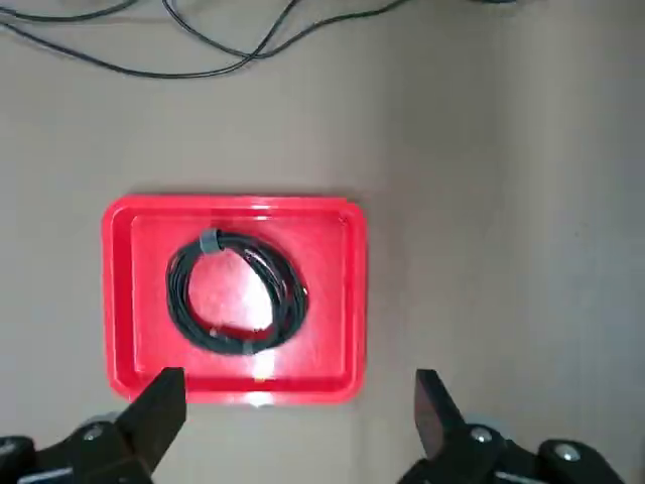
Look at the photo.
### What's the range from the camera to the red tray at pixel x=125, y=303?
I'd say 519 millimeters.

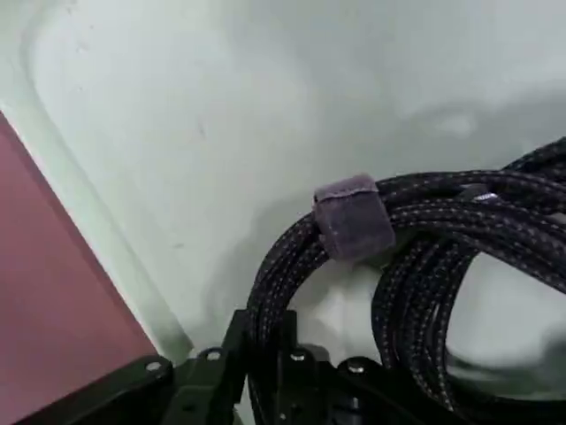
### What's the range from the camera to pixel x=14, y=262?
I'd say 153 millimeters.

